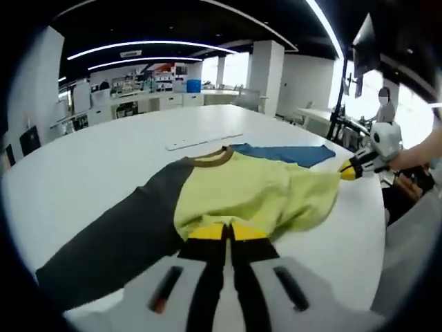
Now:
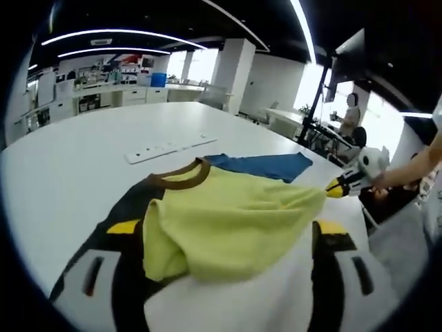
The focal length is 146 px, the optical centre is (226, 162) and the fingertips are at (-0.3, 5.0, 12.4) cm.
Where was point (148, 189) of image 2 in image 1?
[181, 167]
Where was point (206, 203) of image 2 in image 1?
[225, 177]
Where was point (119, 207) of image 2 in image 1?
[156, 178]
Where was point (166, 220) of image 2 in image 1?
[191, 189]
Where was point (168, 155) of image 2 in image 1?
[200, 145]
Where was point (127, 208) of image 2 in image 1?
[162, 178]
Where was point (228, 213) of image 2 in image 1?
[244, 187]
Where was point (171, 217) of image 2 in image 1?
[196, 187]
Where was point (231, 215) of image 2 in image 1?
[246, 189]
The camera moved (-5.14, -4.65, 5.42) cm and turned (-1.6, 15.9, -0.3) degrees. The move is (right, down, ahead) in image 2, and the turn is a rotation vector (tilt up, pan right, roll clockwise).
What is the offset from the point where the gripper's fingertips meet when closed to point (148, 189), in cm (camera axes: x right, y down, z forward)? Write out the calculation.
In image 1: (181, 167)
Lens distortion: too large to triangulate
Estimated depth ≈ 21.5 cm
Right of the camera ≈ -13.0 cm
Down from the camera ≈ 4.6 cm
Offset = (right, down, depth) - fingertips = (-13.0, 4.6, 21.5) - (-0.3, 5.0, 12.4) = (-12.7, -0.4, 9.1) cm
Between the fingers? no
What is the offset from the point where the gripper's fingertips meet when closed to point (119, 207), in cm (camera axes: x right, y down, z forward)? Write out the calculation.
In image 1: (156, 178)
Lens distortion: too large to triangulate
Estimated depth ≈ 16.6 cm
Right of the camera ≈ -15.9 cm
Down from the camera ≈ 6.8 cm
Offset = (right, down, depth) - fingertips = (-15.9, 6.8, 16.6) - (-0.3, 5.0, 12.4) = (-15.6, 1.8, 4.2) cm
Between the fingers? no
